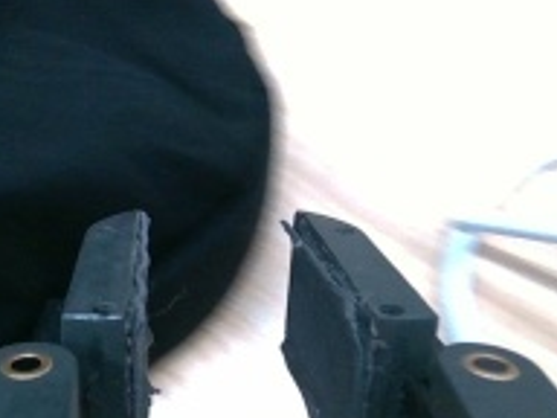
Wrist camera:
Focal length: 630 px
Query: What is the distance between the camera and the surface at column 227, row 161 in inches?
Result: 6.8 in
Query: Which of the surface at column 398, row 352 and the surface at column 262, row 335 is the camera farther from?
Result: the surface at column 262, row 335
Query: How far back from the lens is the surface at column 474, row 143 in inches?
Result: 8.5 in
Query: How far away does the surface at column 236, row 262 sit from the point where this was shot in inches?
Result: 7.1 in
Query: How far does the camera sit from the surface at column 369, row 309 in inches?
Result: 3.0 in
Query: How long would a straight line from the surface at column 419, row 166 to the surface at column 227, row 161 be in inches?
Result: 2.7 in
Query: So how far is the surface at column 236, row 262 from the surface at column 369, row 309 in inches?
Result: 4.1 in
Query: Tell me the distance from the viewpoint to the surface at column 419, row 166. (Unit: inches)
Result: 8.2 in
